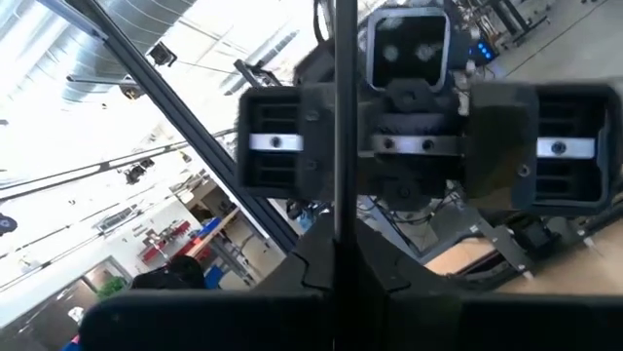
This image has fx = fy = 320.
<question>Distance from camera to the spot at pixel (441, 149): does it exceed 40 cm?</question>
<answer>no</answer>
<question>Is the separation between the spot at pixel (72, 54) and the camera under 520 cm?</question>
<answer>yes</answer>
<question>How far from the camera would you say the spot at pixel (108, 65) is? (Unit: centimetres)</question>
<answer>Close to 235.8 cm.</answer>
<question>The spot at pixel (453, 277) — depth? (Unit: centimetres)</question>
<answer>The camera is 59.4 cm from the spot at pixel (453, 277).</answer>
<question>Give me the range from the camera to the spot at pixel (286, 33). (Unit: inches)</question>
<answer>Close to 180.1 in.</answer>
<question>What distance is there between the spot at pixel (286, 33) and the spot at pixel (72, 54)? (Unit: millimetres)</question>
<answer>They're about 3055 mm apart.</answer>
